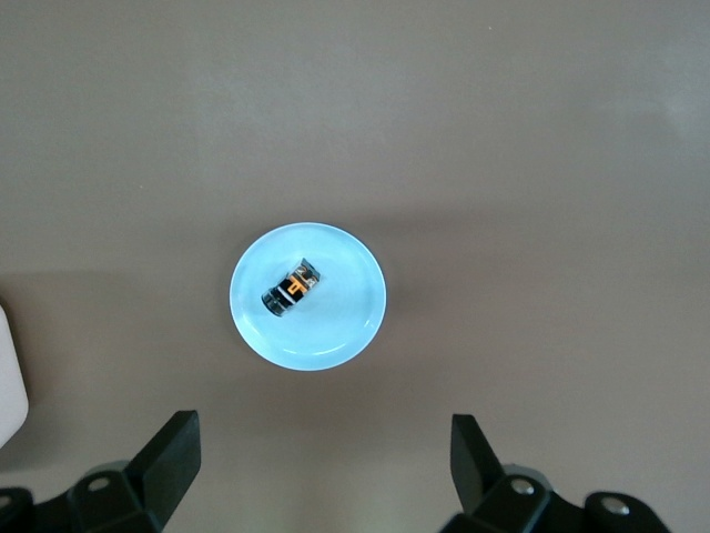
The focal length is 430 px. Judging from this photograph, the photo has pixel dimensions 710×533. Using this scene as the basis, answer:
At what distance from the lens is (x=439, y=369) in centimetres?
56.9

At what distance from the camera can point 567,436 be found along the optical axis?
0.614m

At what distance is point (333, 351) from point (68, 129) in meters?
0.389

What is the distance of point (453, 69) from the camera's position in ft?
1.569

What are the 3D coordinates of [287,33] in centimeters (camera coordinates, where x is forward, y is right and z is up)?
(45.5, -7.5, 25.0)

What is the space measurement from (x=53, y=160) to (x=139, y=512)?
0.498 meters

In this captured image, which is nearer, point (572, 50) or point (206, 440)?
point (572, 50)

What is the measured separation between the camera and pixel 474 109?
491mm

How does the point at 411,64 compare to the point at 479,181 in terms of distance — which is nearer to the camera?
the point at 411,64

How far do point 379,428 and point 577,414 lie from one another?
11.16 inches

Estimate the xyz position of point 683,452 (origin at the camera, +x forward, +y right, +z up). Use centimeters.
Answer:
(63.9, 49.0, -27.7)

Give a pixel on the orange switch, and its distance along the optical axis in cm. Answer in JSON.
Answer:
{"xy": [292, 289], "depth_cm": 48.7}

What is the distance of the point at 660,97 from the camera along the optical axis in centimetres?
50.6

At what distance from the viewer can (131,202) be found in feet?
1.586

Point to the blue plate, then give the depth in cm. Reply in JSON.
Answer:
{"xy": [346, 321], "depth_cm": 53.8}

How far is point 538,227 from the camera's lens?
0.532m

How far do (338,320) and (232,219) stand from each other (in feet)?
0.579

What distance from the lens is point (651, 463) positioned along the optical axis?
64.0 centimetres

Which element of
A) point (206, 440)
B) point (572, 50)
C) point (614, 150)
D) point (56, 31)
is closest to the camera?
point (56, 31)
